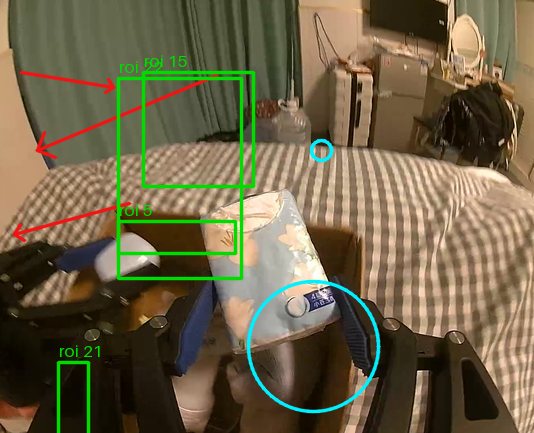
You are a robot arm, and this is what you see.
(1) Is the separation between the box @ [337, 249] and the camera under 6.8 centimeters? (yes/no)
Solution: No.
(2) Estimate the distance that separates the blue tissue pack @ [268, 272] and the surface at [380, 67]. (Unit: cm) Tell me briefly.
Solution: 171.2 centimeters or so.
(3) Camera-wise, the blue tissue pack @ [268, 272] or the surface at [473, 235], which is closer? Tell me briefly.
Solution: It's the blue tissue pack @ [268, 272].
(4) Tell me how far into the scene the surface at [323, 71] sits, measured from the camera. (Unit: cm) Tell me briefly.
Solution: That's 165.3 centimeters.
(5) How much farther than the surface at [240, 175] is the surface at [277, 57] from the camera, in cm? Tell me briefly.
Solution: by 135.2 centimeters
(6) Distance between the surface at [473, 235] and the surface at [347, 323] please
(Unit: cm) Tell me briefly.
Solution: Straight line: 22.7 centimeters.
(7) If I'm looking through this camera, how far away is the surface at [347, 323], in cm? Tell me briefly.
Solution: It's about 8.4 centimeters away.
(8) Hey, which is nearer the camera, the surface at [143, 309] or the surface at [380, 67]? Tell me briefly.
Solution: The nearer one is the surface at [143, 309].
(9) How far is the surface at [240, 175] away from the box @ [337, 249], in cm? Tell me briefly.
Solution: I'd say 22.2 centimeters.
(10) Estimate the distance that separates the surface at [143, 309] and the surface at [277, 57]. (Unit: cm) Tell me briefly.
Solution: It's about 207.5 centimeters.
